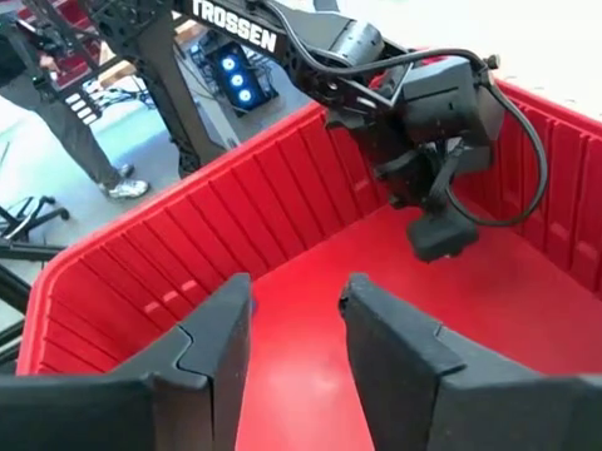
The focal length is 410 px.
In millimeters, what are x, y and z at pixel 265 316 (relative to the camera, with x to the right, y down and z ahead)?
(-50, 125, 562)

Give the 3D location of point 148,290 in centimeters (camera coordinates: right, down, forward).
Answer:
(-19.0, 8.0, 49.3)

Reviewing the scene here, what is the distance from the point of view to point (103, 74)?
2021mm

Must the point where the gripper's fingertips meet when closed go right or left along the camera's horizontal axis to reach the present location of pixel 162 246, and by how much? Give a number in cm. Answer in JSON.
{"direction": "left", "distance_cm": 16.6}

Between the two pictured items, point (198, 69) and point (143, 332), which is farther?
point (198, 69)

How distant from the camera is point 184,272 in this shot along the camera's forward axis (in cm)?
50.6

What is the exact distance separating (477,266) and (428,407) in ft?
1.593

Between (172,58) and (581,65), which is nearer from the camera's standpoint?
(172,58)

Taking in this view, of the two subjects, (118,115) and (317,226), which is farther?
(118,115)

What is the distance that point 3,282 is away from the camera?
1.982 feet

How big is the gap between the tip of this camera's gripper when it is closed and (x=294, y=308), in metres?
0.453

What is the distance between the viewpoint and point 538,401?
4.3 centimetres

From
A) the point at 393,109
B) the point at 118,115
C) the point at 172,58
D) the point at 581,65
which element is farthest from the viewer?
the point at 118,115

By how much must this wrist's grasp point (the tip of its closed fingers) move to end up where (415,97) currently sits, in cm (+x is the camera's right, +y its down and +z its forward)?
(9.5, -12.7, 24.4)

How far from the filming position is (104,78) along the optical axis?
2.012 metres

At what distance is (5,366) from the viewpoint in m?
0.721

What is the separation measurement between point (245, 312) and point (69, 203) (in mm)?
3204

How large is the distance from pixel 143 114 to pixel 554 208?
3.566 metres

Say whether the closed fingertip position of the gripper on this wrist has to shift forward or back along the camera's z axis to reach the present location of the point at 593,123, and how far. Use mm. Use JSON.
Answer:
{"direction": "forward", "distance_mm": 212}

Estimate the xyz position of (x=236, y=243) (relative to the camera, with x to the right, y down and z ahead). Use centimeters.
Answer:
(-8.4, 2.3, 51.9)

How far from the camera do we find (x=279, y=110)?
8.855 ft

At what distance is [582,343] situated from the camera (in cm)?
41.8

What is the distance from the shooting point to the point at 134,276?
0.475m

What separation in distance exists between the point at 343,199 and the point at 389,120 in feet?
0.632

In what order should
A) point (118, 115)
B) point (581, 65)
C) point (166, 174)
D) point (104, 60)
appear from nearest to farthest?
point (581, 65) → point (104, 60) → point (166, 174) → point (118, 115)

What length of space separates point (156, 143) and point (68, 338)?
9.229 feet

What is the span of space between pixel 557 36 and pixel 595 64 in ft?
0.344
